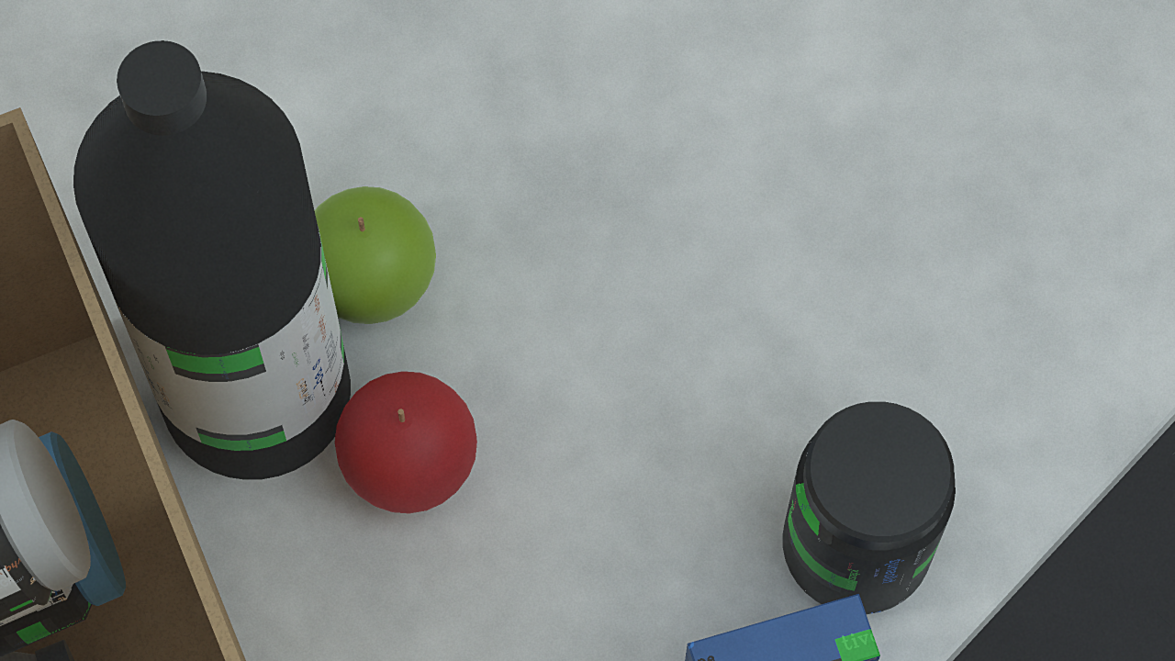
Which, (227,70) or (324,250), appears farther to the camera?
(227,70)

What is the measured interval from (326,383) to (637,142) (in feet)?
0.696

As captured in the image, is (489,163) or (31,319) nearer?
(31,319)

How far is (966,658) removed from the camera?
2003 mm

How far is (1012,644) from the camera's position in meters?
2.007

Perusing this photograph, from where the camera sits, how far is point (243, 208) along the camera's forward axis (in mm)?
1003

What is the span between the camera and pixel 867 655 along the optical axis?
3.651ft

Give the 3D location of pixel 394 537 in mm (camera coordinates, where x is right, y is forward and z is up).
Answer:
(-87, 1218, -94)

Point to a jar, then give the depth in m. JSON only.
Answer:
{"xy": [868, 506], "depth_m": 1.114}

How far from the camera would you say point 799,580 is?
119.9 centimetres

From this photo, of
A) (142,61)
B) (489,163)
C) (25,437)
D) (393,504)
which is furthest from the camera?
(489,163)

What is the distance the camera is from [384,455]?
3.855 ft

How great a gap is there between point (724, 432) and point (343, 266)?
0.191 m

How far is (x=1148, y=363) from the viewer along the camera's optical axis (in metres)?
1.251

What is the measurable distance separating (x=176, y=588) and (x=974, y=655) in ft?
3.072

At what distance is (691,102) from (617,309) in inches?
4.52

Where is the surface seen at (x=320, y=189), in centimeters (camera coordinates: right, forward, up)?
(-12.7, 128.4, 6.7)

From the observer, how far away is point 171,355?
1094mm
